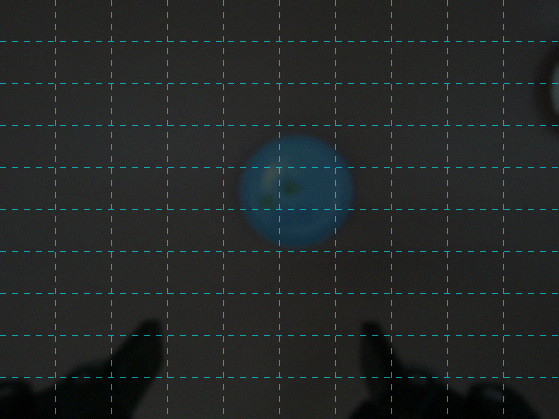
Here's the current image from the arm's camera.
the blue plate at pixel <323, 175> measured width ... 200 mm
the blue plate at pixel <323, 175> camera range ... 622 mm
